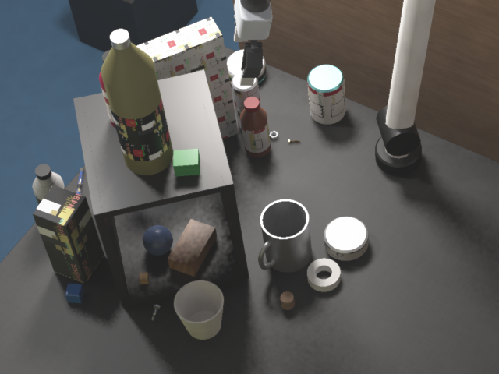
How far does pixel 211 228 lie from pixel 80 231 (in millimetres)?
256

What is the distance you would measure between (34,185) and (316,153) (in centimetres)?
57.2

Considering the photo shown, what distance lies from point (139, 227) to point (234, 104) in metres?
0.36

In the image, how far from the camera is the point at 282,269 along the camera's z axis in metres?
2.61

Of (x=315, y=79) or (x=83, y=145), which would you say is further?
(x=315, y=79)

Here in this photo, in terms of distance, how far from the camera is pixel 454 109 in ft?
9.67

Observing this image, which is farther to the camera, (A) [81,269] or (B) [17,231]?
(B) [17,231]

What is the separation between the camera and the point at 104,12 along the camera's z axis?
412.7 cm

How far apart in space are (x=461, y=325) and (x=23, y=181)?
1.86 m

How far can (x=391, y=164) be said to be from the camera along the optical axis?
271.0 cm

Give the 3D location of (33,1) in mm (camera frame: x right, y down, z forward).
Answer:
(-704, -608, 4473)

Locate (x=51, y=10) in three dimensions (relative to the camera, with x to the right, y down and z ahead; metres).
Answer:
(-0.641, -0.573, 4.439)

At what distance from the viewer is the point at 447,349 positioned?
248.9 cm

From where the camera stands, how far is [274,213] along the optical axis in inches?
102.60

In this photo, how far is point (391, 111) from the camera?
2619 mm

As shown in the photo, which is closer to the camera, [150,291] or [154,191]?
[154,191]

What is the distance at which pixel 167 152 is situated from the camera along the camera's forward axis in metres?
2.39
